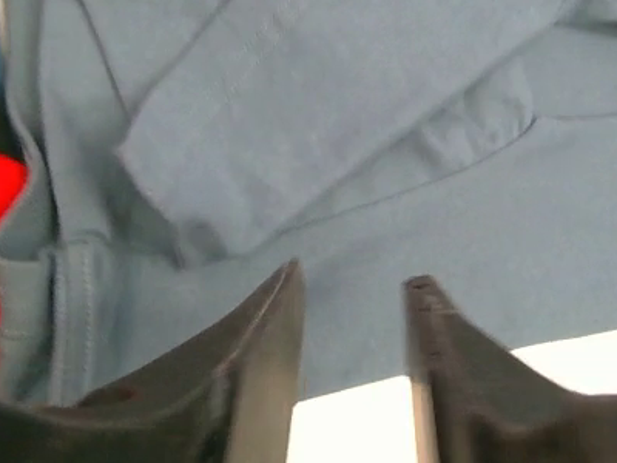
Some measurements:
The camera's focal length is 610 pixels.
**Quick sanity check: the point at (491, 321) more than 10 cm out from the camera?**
yes

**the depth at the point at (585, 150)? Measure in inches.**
11.3 in

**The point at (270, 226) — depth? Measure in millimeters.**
240 mm

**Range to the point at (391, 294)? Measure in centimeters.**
25.8 cm

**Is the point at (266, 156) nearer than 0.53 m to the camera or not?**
yes

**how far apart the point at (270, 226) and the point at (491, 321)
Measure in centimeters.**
11.3 cm

